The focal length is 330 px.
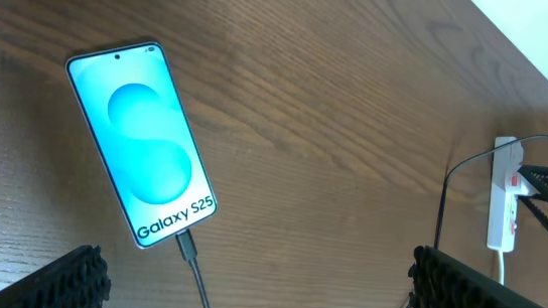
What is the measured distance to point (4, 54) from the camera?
0.657 ft

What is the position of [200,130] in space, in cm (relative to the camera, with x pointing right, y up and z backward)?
(-6.3, 2.0, -27.9)

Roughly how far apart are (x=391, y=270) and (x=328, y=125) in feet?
0.708

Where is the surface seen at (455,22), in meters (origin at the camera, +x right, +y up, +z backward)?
(0.303, 0.219, -0.547)

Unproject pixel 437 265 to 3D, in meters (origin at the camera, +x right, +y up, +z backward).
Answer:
(0.043, -0.029, -0.087)

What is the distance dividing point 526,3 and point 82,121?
2.375 ft

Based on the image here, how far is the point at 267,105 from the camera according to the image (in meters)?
0.320

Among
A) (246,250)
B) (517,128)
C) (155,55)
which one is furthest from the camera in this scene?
(517,128)

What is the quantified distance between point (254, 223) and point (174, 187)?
0.293 feet

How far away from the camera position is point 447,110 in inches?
20.71

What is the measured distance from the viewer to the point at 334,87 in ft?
1.230

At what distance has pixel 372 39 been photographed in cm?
41.7

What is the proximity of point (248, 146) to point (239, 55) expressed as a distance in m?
0.085

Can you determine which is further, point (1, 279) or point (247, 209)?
point (247, 209)

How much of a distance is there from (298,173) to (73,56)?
223 mm

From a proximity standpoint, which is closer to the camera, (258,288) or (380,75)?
(258,288)

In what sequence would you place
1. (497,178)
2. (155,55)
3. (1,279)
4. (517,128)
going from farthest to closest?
(517,128)
(497,178)
(155,55)
(1,279)

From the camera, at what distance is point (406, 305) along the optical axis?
452 millimetres

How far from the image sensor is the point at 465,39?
568 mm

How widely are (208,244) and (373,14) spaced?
0.344m

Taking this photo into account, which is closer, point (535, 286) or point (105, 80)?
point (105, 80)

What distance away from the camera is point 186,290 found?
270mm

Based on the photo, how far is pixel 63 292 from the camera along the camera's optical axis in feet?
0.254
